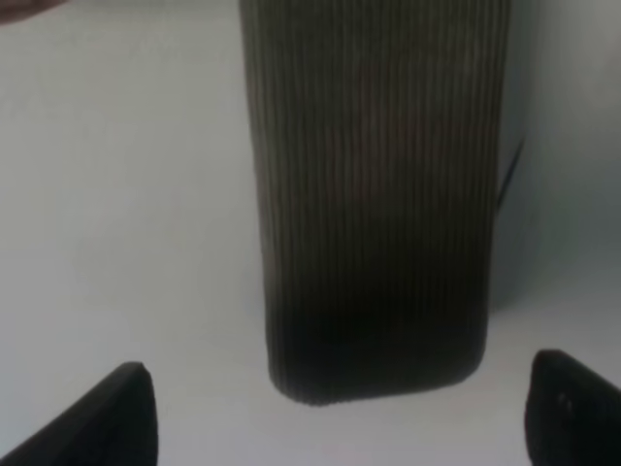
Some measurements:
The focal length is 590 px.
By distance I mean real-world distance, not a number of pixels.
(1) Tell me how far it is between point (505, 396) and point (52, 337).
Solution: 11.5 centimetres
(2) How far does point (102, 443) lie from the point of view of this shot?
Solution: 9.6 centimetres
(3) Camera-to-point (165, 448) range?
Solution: 14.8 centimetres
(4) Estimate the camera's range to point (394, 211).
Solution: 12.2 centimetres
